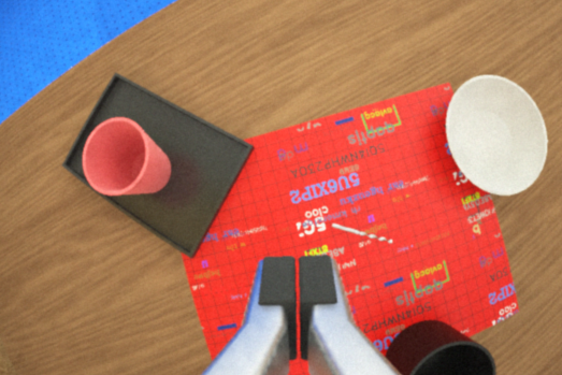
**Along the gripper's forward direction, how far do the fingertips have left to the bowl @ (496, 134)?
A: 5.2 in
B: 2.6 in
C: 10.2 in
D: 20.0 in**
C

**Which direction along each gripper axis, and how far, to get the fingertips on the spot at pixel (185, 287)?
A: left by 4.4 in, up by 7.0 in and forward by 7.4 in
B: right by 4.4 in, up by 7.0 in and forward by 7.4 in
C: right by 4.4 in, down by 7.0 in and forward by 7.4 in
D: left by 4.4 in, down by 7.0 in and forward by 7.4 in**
D

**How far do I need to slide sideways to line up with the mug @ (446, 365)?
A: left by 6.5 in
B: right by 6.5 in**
B

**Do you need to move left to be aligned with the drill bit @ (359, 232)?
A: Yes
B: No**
B

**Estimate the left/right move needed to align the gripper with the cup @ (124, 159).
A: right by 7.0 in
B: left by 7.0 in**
B

